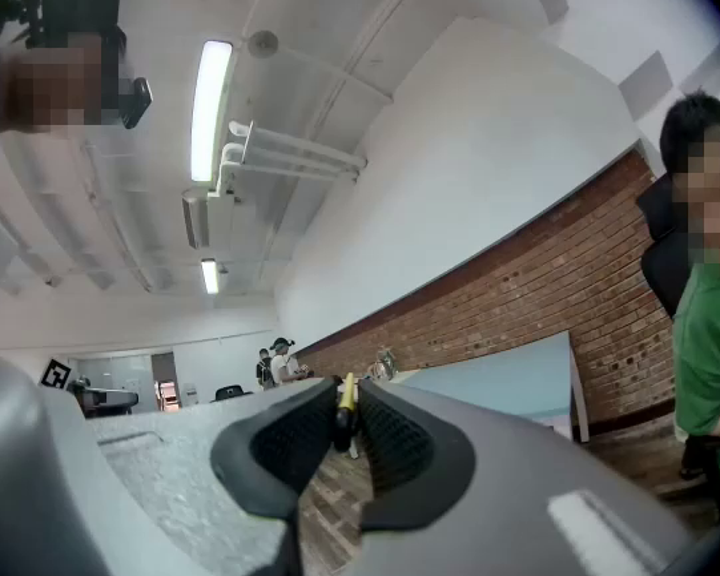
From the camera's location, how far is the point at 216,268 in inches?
103.20

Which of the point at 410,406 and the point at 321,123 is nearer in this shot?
the point at 410,406

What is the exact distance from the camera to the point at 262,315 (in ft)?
14.838

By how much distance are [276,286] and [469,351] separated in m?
4.278

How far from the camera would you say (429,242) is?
4.747 feet

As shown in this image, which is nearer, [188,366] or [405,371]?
[405,371]

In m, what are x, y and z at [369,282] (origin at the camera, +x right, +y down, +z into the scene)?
(0.094, -0.053, 2.007)

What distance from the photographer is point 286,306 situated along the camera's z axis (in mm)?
4102

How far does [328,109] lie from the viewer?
58.26 inches

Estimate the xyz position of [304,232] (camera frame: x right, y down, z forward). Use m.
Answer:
(-0.880, -0.888, 3.061)

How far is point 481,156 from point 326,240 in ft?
6.388

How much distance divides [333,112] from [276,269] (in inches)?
122.17

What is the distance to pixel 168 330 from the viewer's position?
3.315 meters

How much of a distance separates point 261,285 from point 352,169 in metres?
3.470

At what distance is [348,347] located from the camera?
2.658 m

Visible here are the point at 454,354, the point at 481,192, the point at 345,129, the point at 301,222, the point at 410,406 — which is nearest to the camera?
the point at 410,406

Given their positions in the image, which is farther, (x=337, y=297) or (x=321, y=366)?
(x=321, y=366)

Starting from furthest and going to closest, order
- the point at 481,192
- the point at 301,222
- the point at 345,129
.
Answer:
the point at 301,222
the point at 345,129
the point at 481,192

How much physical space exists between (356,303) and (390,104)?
204.3 centimetres

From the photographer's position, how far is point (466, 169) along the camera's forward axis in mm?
1137

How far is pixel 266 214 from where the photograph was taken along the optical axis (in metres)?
2.620

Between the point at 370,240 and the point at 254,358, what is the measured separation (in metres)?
3.911

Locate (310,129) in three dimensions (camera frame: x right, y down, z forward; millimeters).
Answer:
(-466, -1567, 1655)
